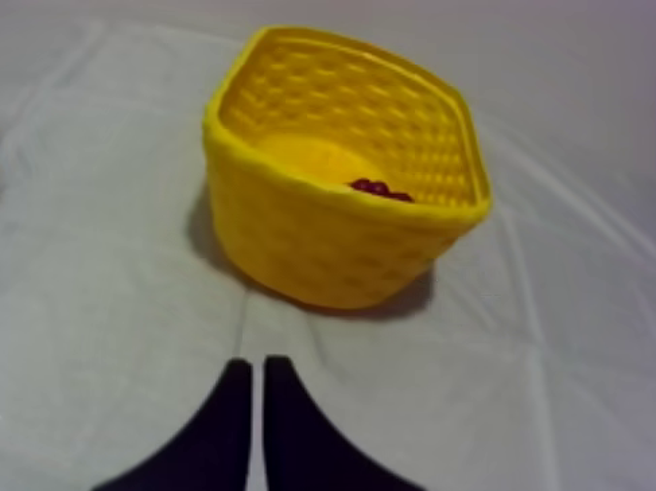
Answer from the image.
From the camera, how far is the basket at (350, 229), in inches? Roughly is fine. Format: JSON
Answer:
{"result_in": 11}
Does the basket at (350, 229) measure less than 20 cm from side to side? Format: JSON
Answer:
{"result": true}
